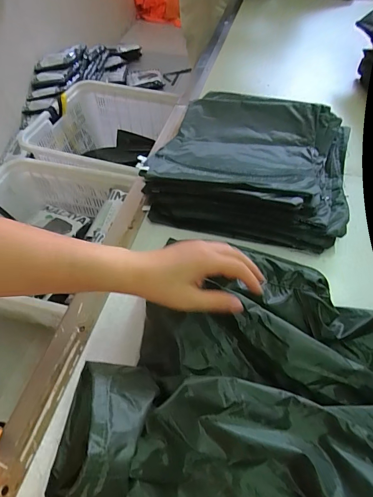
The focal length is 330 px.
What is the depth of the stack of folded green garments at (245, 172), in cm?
60.4
